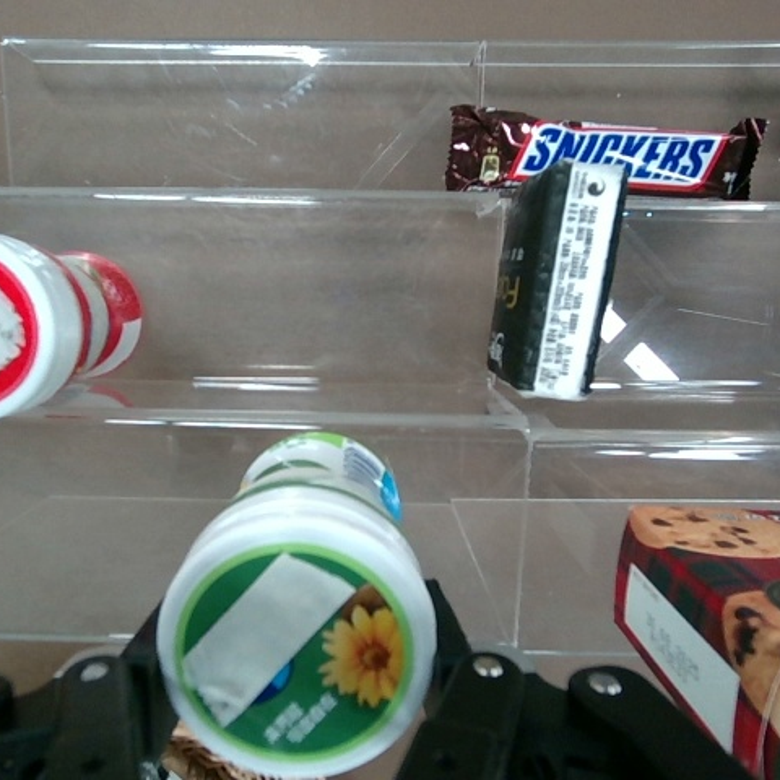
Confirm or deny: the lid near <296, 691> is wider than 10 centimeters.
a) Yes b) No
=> b
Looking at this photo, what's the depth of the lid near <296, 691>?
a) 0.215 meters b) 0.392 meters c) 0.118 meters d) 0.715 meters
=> c
